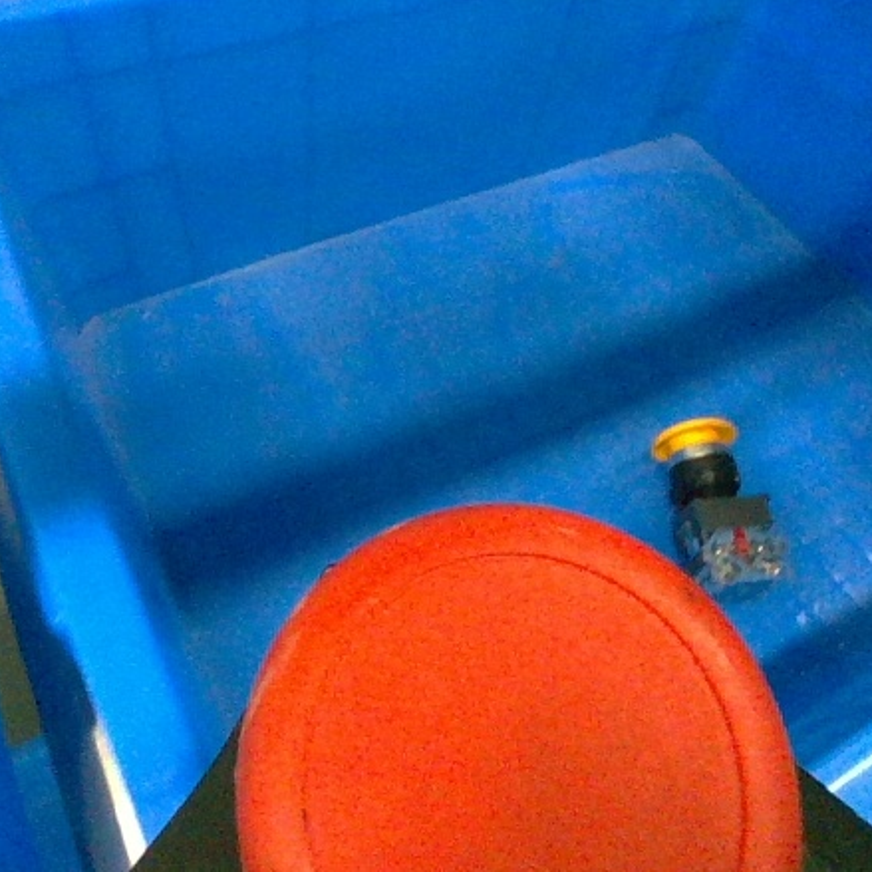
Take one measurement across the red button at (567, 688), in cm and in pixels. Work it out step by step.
Physical size ~ 4.3 cm
Edges: (255, 688), (769, 688)
Apparent size = 769 - 255 = 514 px
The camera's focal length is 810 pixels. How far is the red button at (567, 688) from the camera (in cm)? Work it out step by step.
Distance from the camera = focal length * physical size / apparent size = 810 * 4.3 / 514 = 6.8 cm
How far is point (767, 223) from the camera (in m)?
0.478
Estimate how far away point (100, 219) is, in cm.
34.4
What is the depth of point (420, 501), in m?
0.365
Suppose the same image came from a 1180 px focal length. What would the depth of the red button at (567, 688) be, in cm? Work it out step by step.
Distance from the camera = focal length * physical size / apparent size = 1180 * 4.3 / 514 = 9.9 cm
